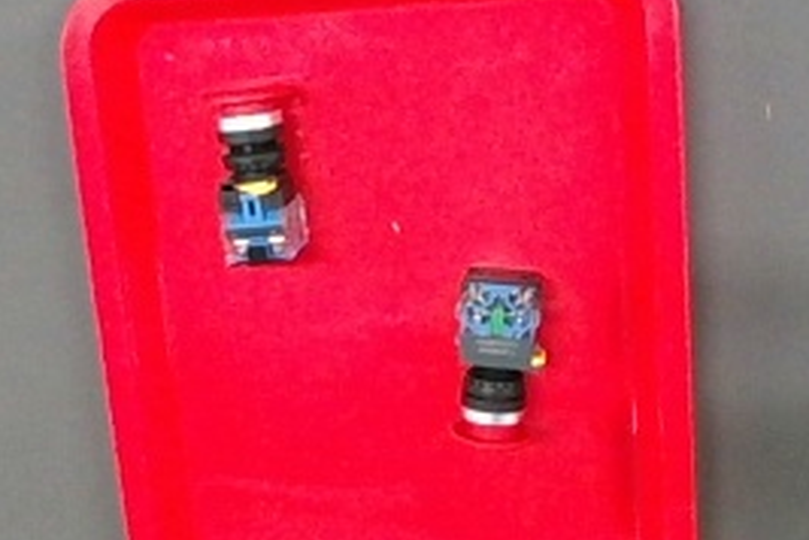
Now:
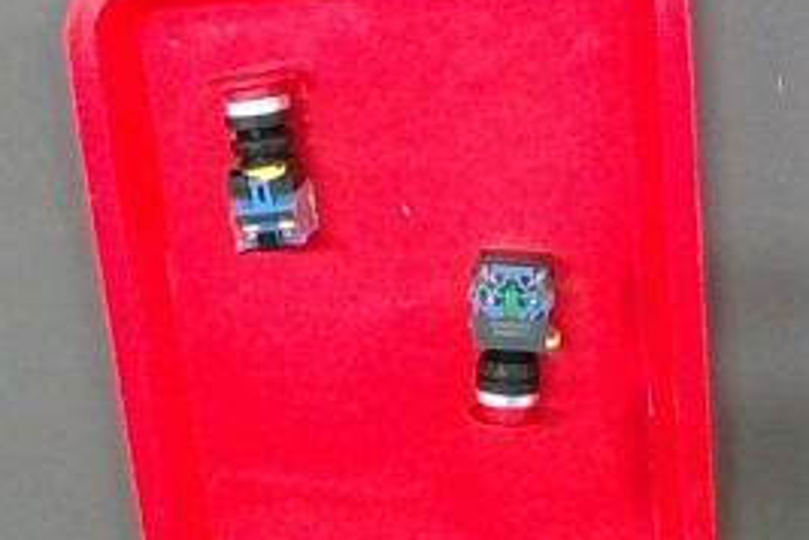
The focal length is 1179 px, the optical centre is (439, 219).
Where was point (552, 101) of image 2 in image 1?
[543, 122]
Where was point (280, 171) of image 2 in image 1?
[271, 186]
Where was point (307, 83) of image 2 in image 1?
[300, 99]
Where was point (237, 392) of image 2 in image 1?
[226, 404]
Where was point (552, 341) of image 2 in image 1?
[538, 359]
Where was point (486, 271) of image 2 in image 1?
[473, 289]
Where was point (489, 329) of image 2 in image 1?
[475, 346]
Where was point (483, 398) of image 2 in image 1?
[468, 415]
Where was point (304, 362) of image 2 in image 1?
[292, 375]
